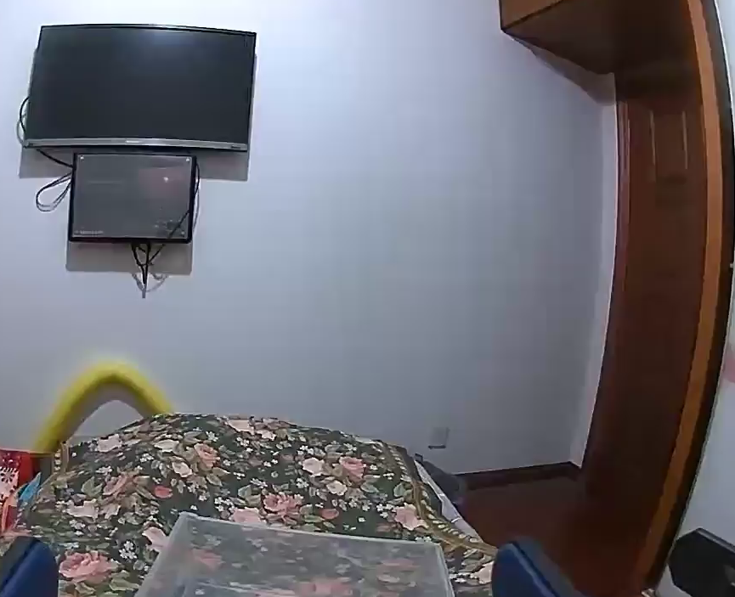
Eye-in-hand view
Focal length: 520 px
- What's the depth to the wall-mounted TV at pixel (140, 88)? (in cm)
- Depth: 145.9 centimetres.
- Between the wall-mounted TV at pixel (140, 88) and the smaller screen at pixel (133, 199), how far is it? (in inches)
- approx 14.6 inches
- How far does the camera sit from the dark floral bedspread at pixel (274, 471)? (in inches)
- 33.1 inches or so.
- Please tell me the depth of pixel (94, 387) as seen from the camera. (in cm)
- I'd estimate 152.0 centimetres.
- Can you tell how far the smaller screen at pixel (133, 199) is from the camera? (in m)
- 1.479 metres from the camera.
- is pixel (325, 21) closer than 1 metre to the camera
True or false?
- false
